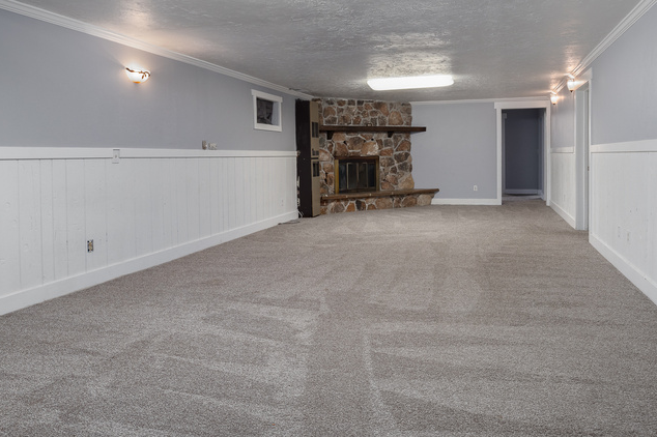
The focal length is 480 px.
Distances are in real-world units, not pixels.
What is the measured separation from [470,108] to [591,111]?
4188 millimetres

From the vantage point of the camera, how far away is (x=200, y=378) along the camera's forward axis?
238 centimetres

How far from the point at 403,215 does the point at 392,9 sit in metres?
4.94

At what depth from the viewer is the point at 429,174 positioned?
9.59 metres

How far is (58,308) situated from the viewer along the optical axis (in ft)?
11.8

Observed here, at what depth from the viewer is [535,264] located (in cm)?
426

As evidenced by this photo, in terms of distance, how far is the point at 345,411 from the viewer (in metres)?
2.00

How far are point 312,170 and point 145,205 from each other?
3800mm

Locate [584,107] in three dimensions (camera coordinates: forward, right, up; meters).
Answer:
(5.93, 3.44, 1.49)

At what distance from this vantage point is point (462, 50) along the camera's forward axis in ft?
15.2

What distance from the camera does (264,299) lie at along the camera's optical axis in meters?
3.55

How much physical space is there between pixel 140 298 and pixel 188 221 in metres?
1.70

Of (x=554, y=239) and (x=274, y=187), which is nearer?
(x=554, y=239)

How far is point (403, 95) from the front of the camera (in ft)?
27.7

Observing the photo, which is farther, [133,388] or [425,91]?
[425,91]

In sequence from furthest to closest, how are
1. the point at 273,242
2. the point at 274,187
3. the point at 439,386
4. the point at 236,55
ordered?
1. the point at 274,187
2. the point at 273,242
3. the point at 236,55
4. the point at 439,386

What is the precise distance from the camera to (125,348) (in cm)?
277

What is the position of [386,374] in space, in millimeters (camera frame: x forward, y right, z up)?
(2296, 282, -720)

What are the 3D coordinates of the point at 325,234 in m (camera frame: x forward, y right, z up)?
(6.37, 0.00, -0.19)

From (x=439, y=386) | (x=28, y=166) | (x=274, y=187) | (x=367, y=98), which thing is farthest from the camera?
(x=367, y=98)

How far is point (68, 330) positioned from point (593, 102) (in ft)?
17.0

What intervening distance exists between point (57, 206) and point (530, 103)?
7.88 meters

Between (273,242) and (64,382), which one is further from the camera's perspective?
(273,242)
